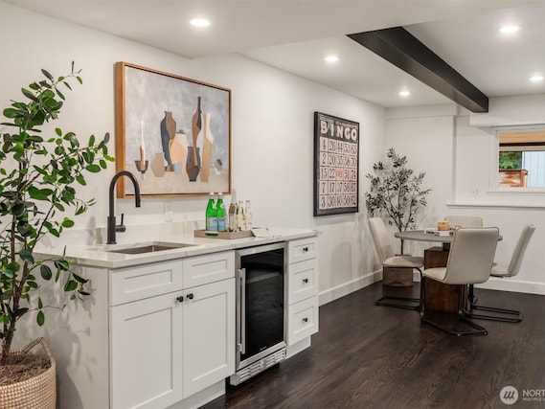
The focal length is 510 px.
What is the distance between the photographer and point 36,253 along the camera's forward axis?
2572mm

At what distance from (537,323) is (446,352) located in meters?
1.37

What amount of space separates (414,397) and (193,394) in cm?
126

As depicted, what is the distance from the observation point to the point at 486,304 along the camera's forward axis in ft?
17.3

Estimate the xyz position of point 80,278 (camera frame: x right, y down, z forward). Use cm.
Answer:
(-85, 33, 228)

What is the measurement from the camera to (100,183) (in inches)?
118

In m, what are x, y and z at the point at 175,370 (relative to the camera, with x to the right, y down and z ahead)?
(-0.49, 0.84, 2.59)

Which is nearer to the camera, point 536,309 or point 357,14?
point 357,14

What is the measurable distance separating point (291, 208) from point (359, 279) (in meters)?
1.78

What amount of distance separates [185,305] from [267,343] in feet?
2.79

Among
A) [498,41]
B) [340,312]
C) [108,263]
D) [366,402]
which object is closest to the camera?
[108,263]

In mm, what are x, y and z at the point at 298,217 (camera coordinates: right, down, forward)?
(244, 126, 4801)

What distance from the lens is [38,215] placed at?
106 inches

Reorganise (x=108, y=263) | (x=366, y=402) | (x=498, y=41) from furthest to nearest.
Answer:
1. (x=498, y=41)
2. (x=366, y=402)
3. (x=108, y=263)

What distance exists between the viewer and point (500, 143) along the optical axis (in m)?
6.26

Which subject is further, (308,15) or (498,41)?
(498,41)

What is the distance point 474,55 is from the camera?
4.14m

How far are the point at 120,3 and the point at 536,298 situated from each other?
5.19 metres

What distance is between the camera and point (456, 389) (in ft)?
10.0

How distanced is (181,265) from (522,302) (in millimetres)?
4233

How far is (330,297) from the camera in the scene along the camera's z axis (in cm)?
535

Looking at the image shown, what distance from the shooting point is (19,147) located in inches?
84.5
